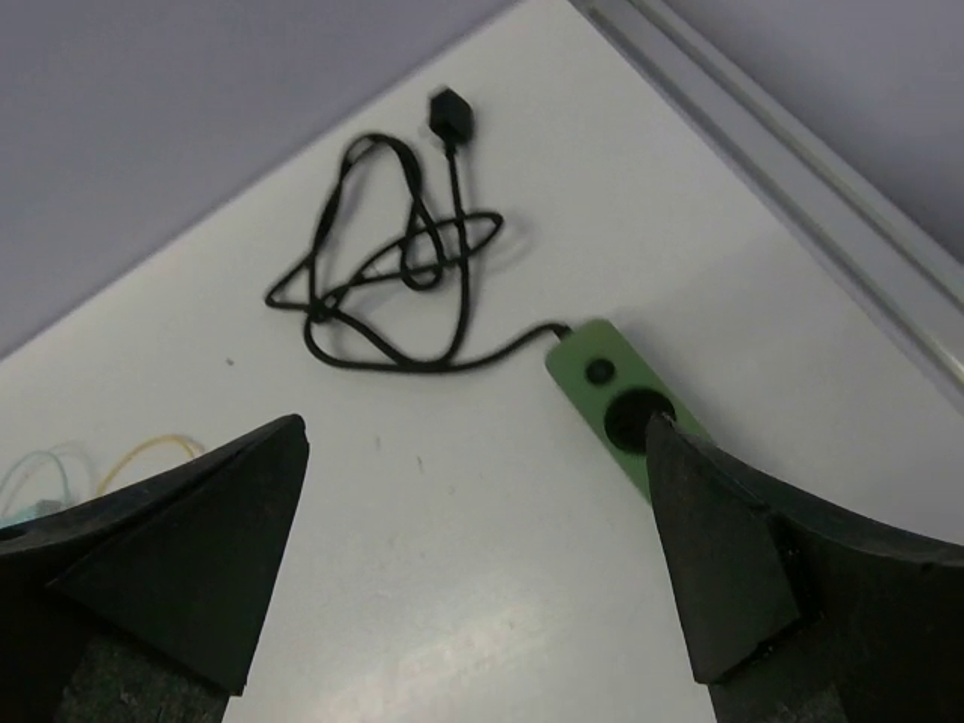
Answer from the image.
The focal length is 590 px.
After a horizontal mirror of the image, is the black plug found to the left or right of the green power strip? Right
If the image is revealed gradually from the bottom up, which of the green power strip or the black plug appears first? The green power strip
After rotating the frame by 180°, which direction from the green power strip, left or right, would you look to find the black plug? Right
